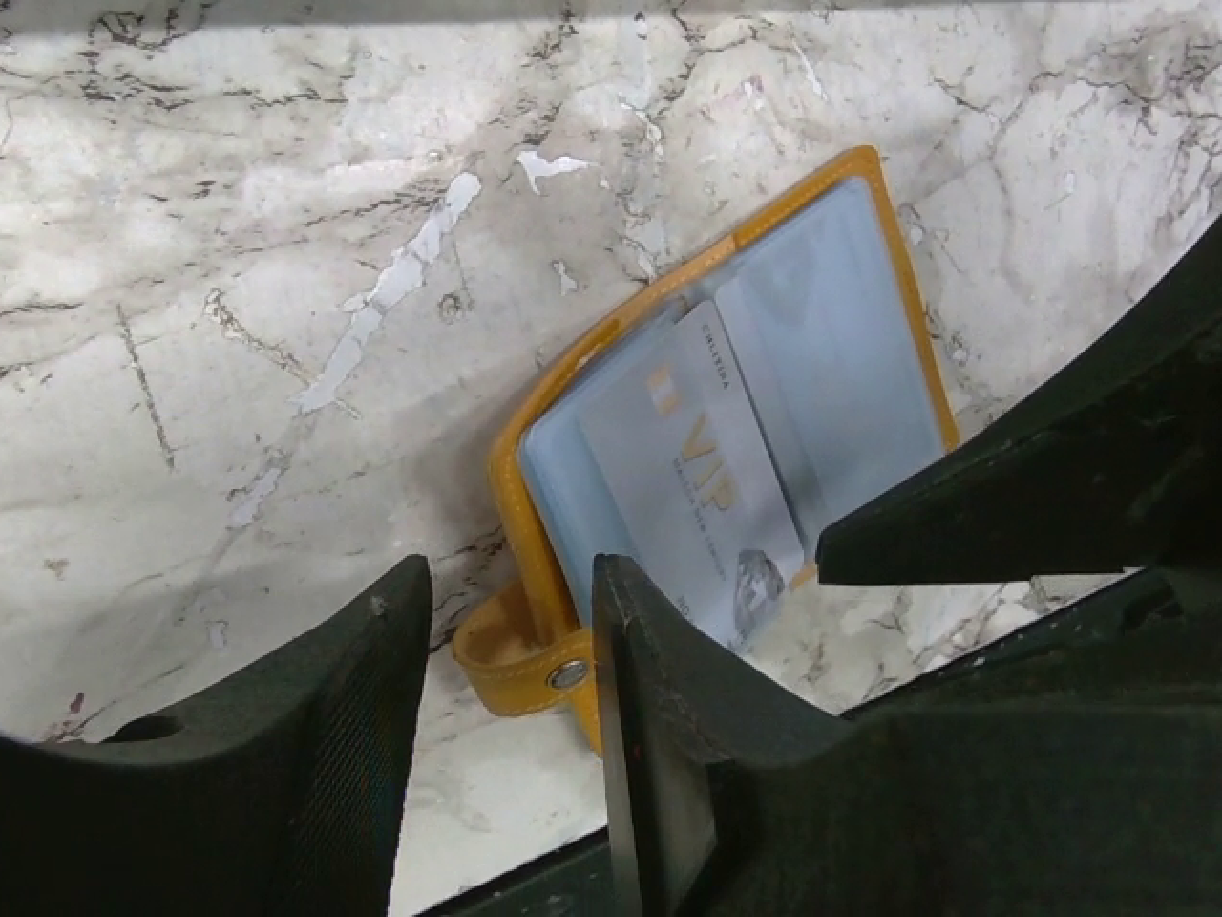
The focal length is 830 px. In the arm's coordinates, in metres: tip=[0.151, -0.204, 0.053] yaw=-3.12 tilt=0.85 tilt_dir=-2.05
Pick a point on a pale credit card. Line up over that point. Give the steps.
Pale credit card: at (671, 421)
Going straight down, the gripper lands at: (420, 523)
Gap right in the picture ~ 0.058 m
Gap up in the picture ~ 0.022 m
Picture right, in the arm's axes = (cos(yaw), sin(yaw)) = (cos(-3.12), sin(-3.12)) = (-1.000, -0.022)
Picture up, in the arm's axes = (-sin(yaw), cos(yaw)) = (0.022, -1.000)
Move = gap right * picture right + gap up * picture up = 0.058 * (-1.000, -0.022) + 0.022 * (0.022, -1.000) = (-0.058, -0.023) m
Goal = tip + move = (0.151, -0.204) + (-0.058, -0.023) = (0.093, -0.227) m
Length of the move = sqrt((-0.058)**2 + (-0.023)**2) = 0.062 m
Lined up already (within 0.02 m)? 0.062 >= 0.02, so no
